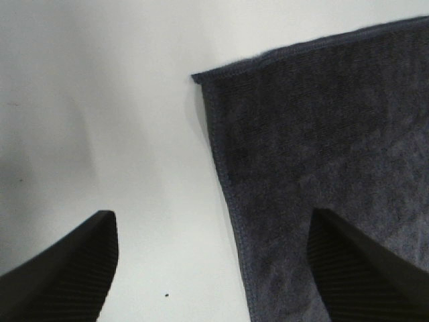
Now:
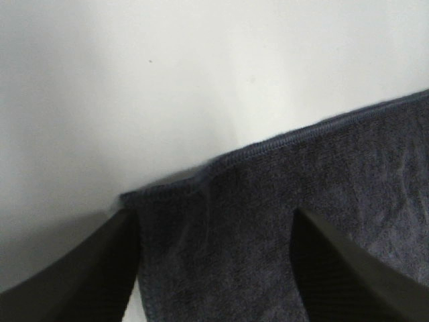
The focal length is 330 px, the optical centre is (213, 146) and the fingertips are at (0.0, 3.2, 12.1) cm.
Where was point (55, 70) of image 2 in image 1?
out of view
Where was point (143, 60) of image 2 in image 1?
out of view
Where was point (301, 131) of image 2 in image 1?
[340, 36]
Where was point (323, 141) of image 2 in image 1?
[359, 46]
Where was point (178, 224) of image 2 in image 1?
[236, 97]
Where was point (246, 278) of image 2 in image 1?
[288, 148]
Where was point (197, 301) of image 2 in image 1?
[251, 156]
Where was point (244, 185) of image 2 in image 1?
[289, 76]
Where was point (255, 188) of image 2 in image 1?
[298, 80]
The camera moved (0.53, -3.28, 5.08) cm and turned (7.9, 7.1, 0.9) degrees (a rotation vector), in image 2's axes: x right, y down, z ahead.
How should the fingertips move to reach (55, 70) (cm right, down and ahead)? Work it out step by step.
Match in image 1: out of view, so can't triangulate
Depth ≈ 10.8 cm
Right of the camera = (x − centre x) × depth ÷ focal length = (55 − 213) × 10.8 ÷ 330 = -5.2 cm
Down from the camera = (y − centre y) × depth ÷ focal length = (70 − 146) × 10.8 ÷ 330 = -2.5 cm
Offset = (right, down, depth) − fingertips = (-5.2, -2.5, 10.8) − (0.0, 3.2, 12.1) = (-5.2, -5.7, -1.3) cm
If I closed now, would that point be between the fingertips? no
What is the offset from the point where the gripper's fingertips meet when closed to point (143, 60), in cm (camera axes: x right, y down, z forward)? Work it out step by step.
Match in image 1: out of view, so can't triangulate
Depth ≈ 12.4 cm
Right of the camera = (x − centre x) × depth ÷ focal length = (143 − 213) × 12.4 ÷ 330 = -2.6 cm
Down from the camera = (y − centre y) × depth ÷ focal length = (60 − 146) × 12.4 ÷ 330 = -3.2 cm
Offset = (right, down, depth) − fingertips = (-2.6, -3.2, 12.4) − (0.0, 3.2, 12.1) = (-2.6, -6.4, 0.3) cm
If I closed now, would that point be between the fingertips? no
